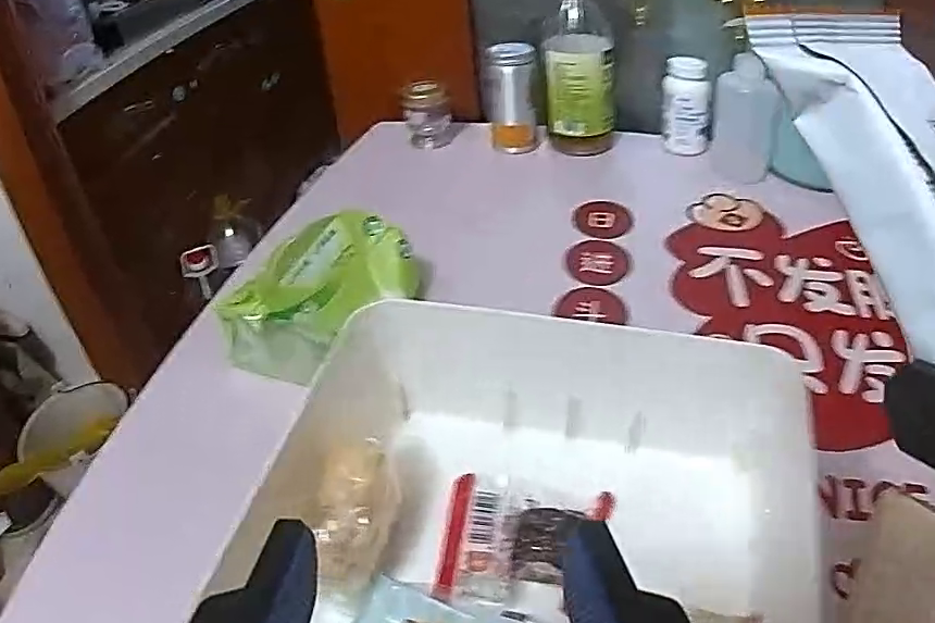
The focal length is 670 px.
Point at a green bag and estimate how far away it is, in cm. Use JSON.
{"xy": [340, 264], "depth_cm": 47.3}
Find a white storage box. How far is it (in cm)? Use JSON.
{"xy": [685, 425], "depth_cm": 36.1}
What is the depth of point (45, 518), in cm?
124.2
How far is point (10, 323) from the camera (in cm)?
126.4
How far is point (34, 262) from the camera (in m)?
1.141
